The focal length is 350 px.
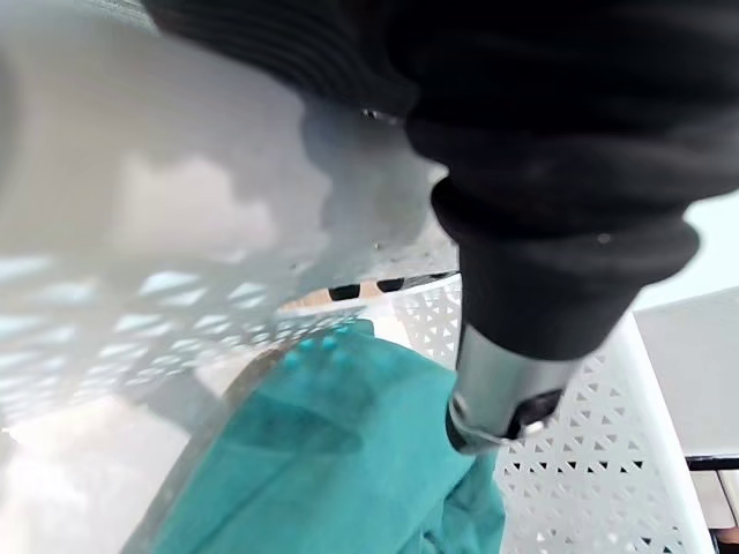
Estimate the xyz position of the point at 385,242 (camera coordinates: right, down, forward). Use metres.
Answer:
(0.001, -0.011, 0.082)

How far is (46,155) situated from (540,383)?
0.080 metres

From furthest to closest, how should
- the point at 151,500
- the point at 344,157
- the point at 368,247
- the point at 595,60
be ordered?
the point at 151,500 → the point at 368,247 → the point at 344,157 → the point at 595,60

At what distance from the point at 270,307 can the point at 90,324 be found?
0.147 ft

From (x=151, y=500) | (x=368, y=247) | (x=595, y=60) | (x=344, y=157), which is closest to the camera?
(x=595, y=60)

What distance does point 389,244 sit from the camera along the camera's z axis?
0.083 m

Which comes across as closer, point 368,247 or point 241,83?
point 241,83

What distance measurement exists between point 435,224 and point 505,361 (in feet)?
0.117

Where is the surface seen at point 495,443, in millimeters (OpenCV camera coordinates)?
(28, 37, 82)

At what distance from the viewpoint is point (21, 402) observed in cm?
9.1

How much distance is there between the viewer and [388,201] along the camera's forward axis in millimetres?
69

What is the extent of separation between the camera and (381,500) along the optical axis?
0.463ft

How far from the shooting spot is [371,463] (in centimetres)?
14.4

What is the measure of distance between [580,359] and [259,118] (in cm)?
6.7

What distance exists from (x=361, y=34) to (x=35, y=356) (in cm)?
7.9

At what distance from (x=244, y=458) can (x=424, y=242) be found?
109 millimetres

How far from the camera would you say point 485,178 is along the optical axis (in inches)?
1.86

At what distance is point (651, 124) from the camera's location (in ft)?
0.116

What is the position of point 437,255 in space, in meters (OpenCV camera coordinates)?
(0.017, -0.009, 0.101)

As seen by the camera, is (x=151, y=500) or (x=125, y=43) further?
(x=151, y=500)

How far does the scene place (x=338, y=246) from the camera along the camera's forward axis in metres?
0.074

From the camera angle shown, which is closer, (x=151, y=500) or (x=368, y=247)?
(x=368, y=247)

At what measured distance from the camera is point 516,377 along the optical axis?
68 millimetres
